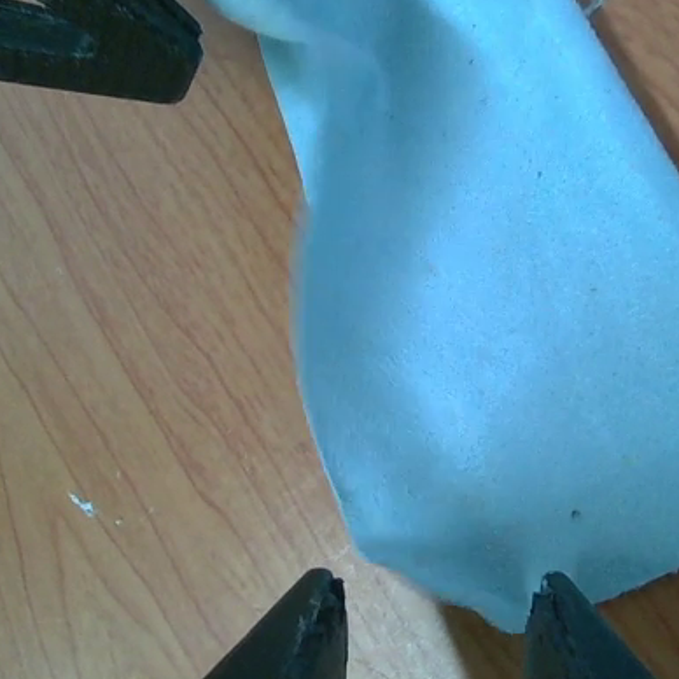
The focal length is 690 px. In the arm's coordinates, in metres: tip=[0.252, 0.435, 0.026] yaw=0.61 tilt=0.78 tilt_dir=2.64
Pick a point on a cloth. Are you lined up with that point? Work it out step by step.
Cloth: pixel (552, 384)
Spot straight below the gripper: (473, 586)
Offset right in the image ≈ 0.014 m
Offset up in the image ≈ 0.030 m
Image right, in the arm's axes = (cos(yaw), sin(yaw)) = (cos(0.61), sin(0.61)) = (0.820, 0.573)
Image up, in the arm's axes = (-sin(yaw), cos(yaw)) = (-0.573, 0.820)
Move = offset right × image right + offset up × image up = 0.014 × (0.820, 0.573) + 0.030 × (-0.573, 0.820) = (-0.006, 0.033) m
New position = tip + move = (0.252, 0.435) + (-0.006, 0.033) = (0.246, 0.468) m
Distance to move = √((-0.006)² + 0.033²) = 0.034 m
Lined up (within 0.02 m)? 0.034 ≥ 0.02, so no
